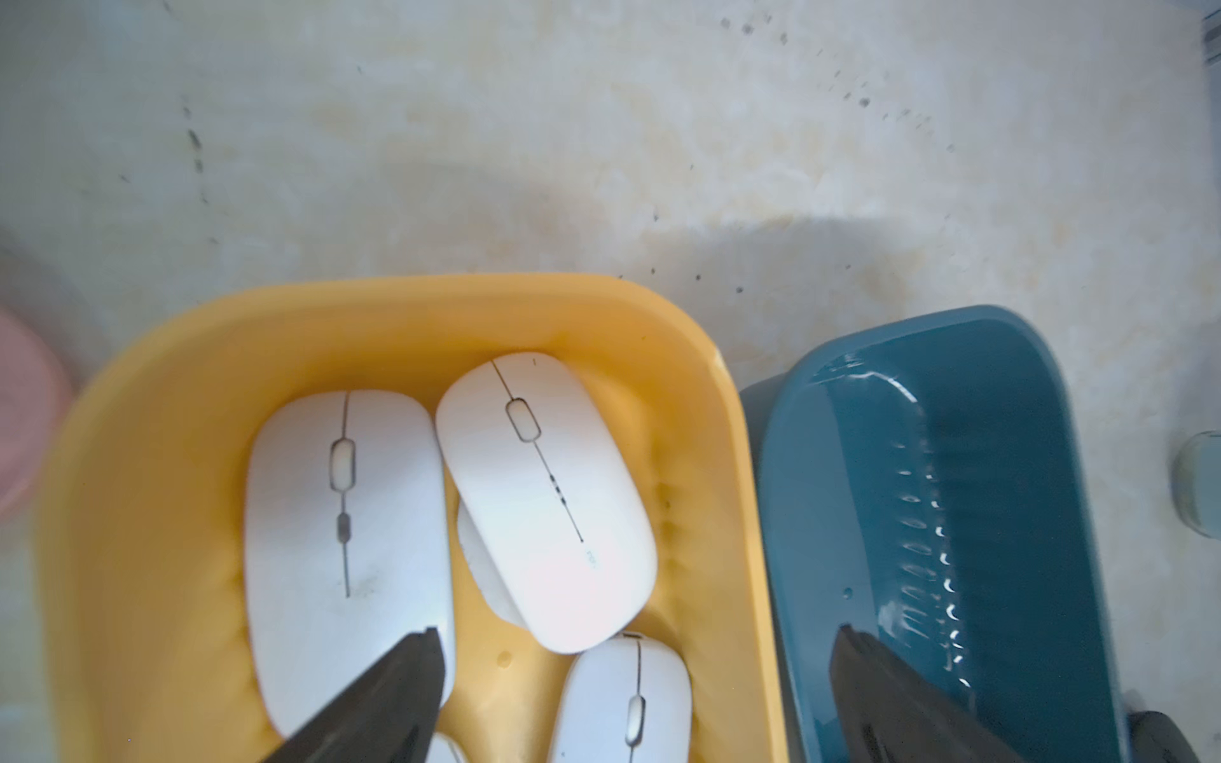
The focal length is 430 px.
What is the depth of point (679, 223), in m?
0.198
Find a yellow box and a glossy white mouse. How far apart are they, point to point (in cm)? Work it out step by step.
Yellow box: pixel (154, 690), depth ≈ 10.4 cm
Glossy white mouse: pixel (625, 703), depth ≈ 15.6 cm
Offset across the image ≈ 12.1 cm
Depth offset = 15.6 - 10.4 = 5.2 cm
Straight-line distance = sqrt(offset across the image^2 + depth offset^2) = sqrt(12.1^2 + 5.2^2) = 13.2 cm
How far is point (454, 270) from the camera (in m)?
0.166
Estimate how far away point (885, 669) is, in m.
0.077
